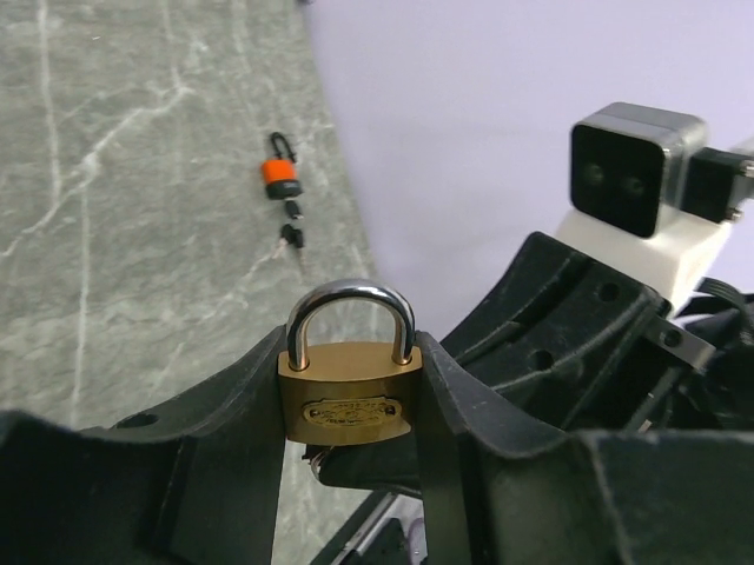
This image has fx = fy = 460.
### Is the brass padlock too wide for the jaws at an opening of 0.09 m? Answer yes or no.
no

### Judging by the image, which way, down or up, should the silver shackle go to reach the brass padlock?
down

